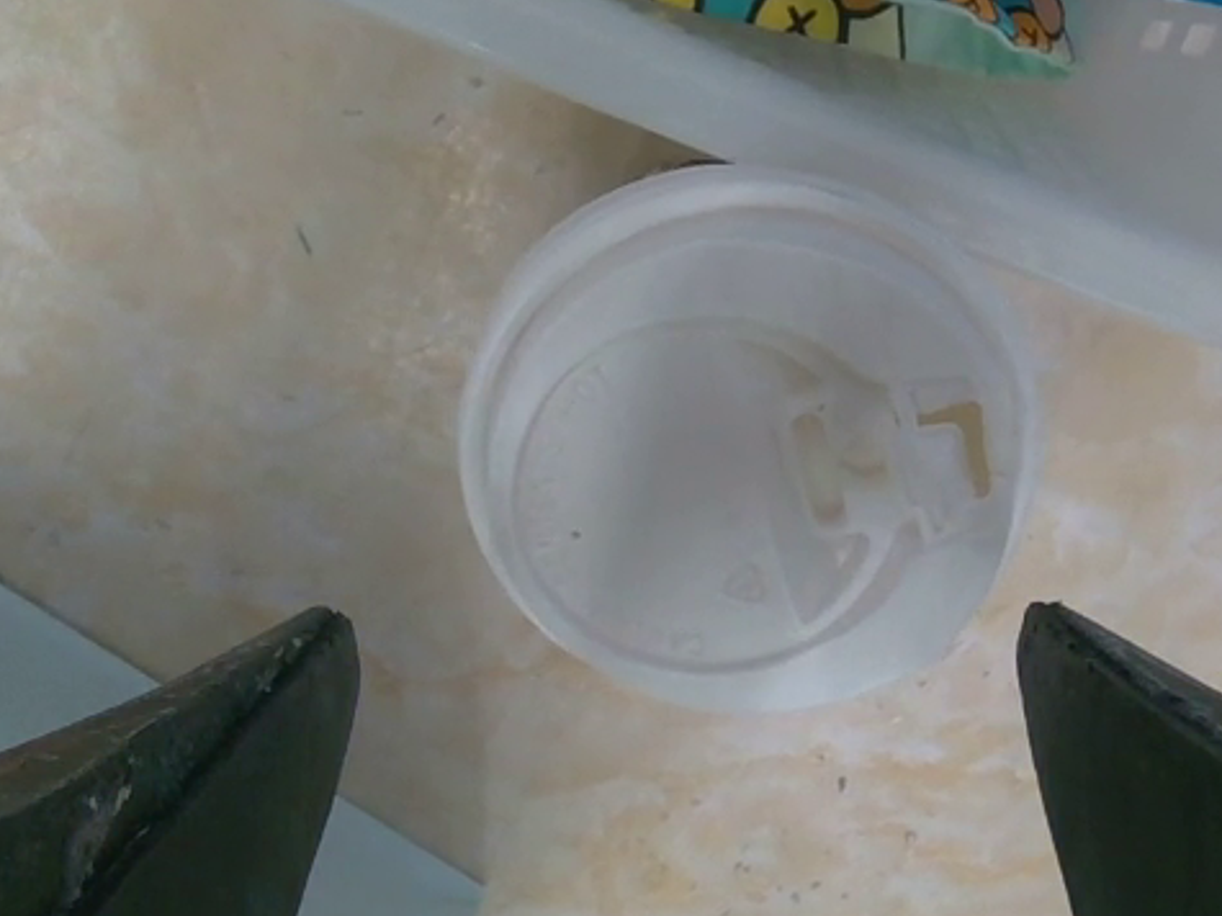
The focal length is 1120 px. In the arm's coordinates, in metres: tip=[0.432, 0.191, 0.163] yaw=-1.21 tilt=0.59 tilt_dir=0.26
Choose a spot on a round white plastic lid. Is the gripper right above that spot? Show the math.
Round white plastic lid: pixel (749, 438)
Spot straight below the gripper: (679, 568)
Gap right in the image ~ 0.010 m
Gap up in the image ~ 0.021 m
Image right, in the arm's axes = (cos(yaw), sin(yaw)) = (cos(-1.21), sin(-1.21)) = (0.353, -0.936)
Image up, in the arm's axes = (-sin(yaw), cos(yaw)) = (0.936, 0.353)
Move = gap right * image right + gap up * image up = 0.010 * (0.353, -0.936) + 0.021 * (0.936, 0.353) = (0.023, -0.002) m
New position = tip + move = (0.432, 0.191) + (0.023, -0.002) = (0.455, 0.189) m
Distance to move = sqrt(0.023**2 + (-0.002)**2) = 0.023 m
Lined up (within 0.02 m)? 0.023 >= 0.02, so no
